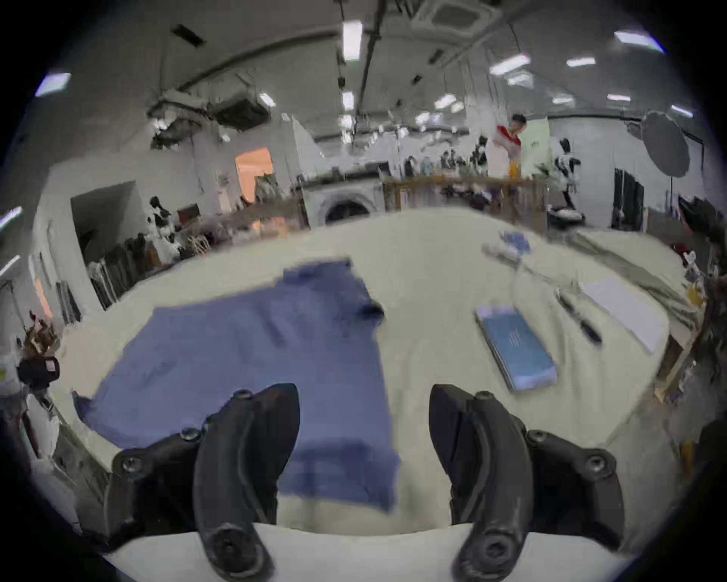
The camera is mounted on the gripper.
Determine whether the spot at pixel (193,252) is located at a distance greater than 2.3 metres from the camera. Yes.
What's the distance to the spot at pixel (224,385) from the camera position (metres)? 0.247 metres.
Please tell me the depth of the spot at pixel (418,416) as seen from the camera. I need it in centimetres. 19.7 centimetres.
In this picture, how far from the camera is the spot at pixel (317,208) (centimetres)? 150.3 centimetres.
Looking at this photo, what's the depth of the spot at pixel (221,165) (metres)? 4.759 metres.
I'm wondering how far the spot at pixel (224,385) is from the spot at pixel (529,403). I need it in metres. 0.391 metres.
